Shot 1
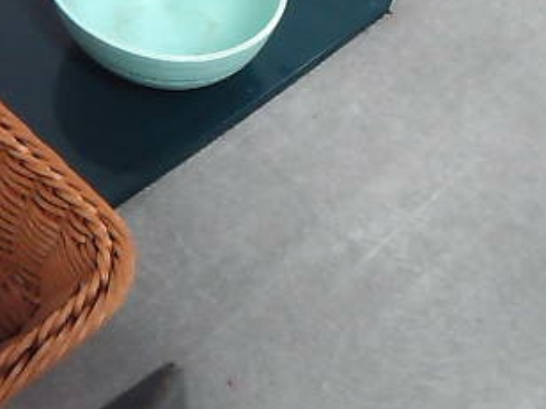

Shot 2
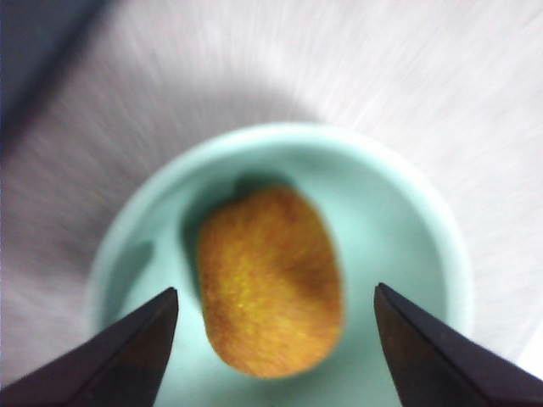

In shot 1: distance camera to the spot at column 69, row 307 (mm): 323
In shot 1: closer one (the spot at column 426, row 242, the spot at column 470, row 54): spot at column 426, row 242
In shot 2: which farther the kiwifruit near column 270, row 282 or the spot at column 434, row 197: spot at column 434, row 197
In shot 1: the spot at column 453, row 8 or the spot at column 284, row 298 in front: spot at column 284, row 298
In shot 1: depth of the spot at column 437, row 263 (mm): 428
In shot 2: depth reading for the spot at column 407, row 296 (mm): 158
